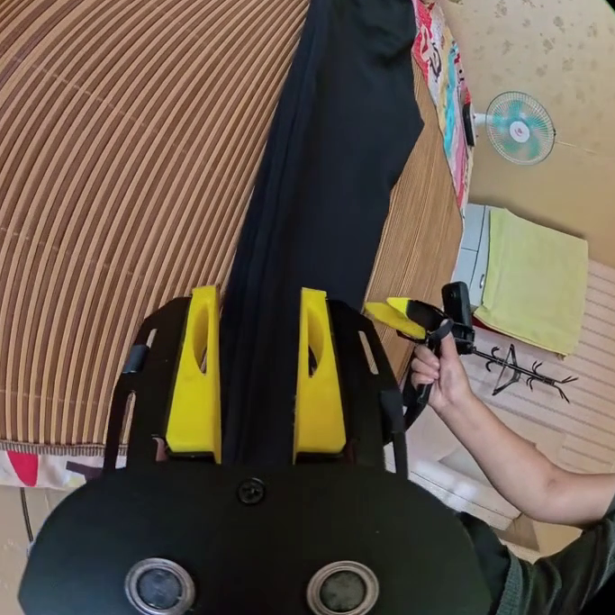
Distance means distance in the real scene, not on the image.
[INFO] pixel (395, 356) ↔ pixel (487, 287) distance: 1.76 m.
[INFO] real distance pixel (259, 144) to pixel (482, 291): 2.34 m.
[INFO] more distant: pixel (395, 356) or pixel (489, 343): Pixel (489, 343).
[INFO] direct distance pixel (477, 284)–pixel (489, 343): 0.66 m.
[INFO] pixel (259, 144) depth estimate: 0.21 m.
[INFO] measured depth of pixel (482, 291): 1.94 m.
